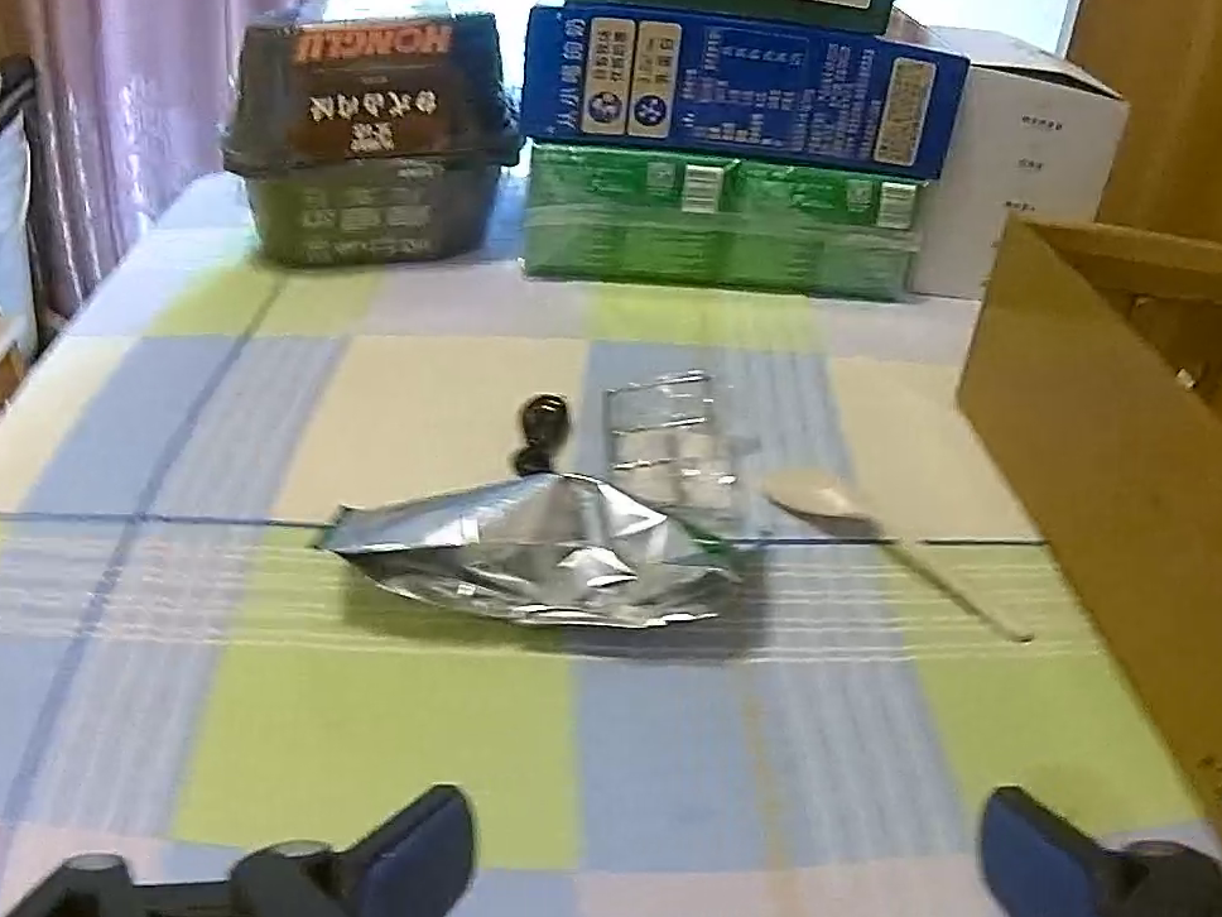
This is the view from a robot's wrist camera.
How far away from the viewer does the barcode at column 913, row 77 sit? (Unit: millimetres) 532 mm
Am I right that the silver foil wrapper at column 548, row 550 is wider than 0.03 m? Yes
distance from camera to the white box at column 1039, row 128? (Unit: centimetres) 57.6 cm
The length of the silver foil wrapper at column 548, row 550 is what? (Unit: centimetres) 16.8 cm
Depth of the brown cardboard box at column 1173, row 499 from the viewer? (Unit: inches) 14.3 in
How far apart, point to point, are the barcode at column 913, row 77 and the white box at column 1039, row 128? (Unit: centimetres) 10.7 cm
